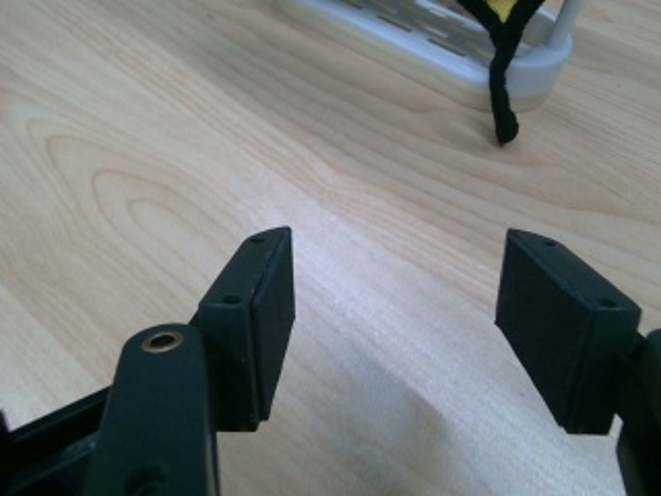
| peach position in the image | not in view |
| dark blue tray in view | no |
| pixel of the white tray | x=441, y=48 |
